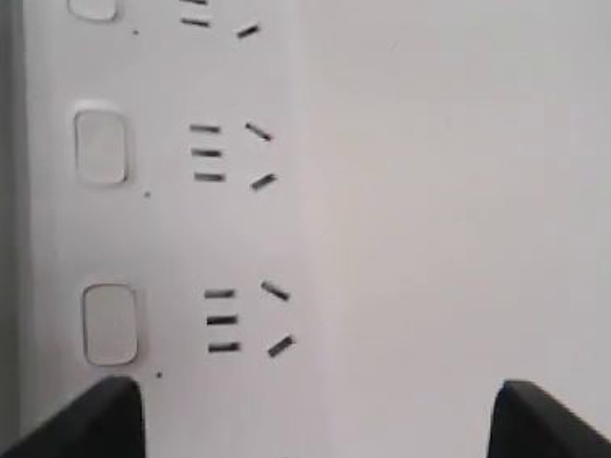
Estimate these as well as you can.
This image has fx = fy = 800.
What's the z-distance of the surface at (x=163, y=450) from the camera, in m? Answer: 0.167 metres
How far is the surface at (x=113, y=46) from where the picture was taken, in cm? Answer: 18.9 centimetres
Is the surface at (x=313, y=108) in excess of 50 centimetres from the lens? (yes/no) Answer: no
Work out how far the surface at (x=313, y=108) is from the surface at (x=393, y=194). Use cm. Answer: 3.6 centimetres
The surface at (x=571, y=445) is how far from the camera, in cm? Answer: 9.4 centimetres
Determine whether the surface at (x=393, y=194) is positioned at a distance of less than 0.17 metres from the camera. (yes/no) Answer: no
